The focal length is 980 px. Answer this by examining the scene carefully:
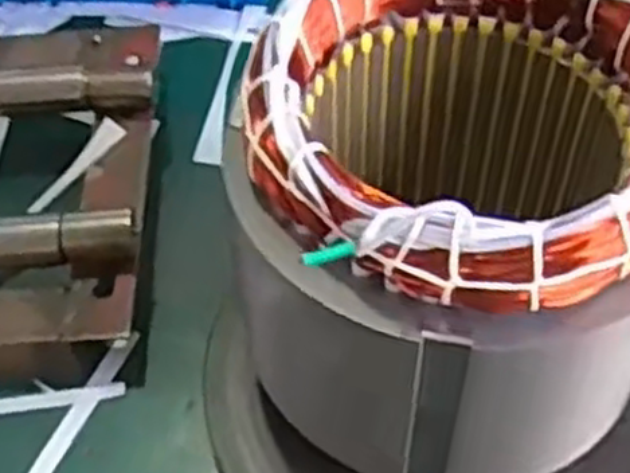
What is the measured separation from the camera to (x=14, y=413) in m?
0.425

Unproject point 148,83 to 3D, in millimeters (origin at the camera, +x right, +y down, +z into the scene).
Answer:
(-83, -76, 480)

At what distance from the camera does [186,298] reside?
0.468 meters

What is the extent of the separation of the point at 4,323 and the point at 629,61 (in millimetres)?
276

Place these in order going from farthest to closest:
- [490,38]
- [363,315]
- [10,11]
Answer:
[10,11], [490,38], [363,315]

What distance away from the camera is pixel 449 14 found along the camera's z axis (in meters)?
0.352

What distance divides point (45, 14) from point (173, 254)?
202mm

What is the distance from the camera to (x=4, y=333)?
1.384 feet

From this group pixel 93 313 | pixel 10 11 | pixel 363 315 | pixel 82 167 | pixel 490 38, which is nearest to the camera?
pixel 363 315

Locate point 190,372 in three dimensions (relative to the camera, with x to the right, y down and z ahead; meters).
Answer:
(-0.056, 0.061, 0.441)

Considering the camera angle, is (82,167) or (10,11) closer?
(82,167)

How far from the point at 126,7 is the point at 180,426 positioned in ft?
0.886

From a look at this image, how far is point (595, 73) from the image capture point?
0.333 m

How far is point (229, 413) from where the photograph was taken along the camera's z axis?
0.407 meters

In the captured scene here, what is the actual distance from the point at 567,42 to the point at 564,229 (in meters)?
0.105

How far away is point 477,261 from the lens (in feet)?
0.862

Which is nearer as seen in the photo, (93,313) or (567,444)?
(567,444)

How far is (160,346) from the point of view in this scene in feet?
1.469

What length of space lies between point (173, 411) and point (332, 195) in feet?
0.626

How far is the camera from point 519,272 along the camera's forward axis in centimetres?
26.4

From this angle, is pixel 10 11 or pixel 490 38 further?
pixel 10 11

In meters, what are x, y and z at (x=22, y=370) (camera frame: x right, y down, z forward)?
(-0.130, 0.059, 0.433)

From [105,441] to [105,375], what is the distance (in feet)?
0.100
